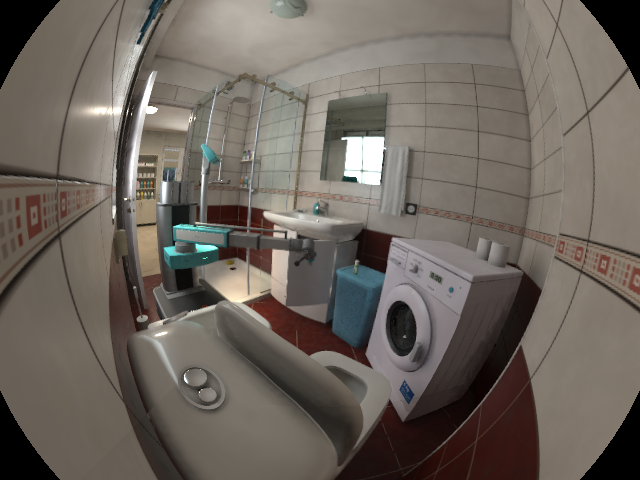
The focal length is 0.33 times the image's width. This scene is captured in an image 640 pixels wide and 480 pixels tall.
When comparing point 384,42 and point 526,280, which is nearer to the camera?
point 526,280

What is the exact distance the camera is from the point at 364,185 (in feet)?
5.371

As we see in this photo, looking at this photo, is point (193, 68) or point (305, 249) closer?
point (305, 249)

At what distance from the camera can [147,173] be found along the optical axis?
4.031 m

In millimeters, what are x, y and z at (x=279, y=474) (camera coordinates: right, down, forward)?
(-40, 229, 114)

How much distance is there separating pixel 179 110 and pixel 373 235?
433.3 centimetres

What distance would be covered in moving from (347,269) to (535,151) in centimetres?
155.8

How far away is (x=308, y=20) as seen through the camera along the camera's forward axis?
1.124 meters

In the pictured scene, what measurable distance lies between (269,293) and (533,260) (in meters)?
2.131

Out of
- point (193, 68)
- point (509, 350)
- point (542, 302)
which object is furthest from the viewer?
point (193, 68)

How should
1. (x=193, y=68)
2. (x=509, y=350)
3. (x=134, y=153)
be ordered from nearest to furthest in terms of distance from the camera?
(x=509, y=350) → (x=134, y=153) → (x=193, y=68)

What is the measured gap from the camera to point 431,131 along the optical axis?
1.247m

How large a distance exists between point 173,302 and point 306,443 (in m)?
1.421

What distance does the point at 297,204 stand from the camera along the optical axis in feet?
6.872

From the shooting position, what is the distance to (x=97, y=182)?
255 mm

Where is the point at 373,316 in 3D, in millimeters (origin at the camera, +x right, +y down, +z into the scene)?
(362, 518, 1350)

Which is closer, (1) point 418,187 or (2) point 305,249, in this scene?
(2) point 305,249

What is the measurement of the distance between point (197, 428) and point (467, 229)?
5.146 feet

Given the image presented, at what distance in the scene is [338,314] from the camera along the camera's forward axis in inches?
58.91

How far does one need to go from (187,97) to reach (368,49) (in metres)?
2.032

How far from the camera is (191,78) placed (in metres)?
1.688

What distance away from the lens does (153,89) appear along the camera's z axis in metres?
1.395

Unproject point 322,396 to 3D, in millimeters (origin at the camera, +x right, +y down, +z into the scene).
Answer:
(3, 193, 214)
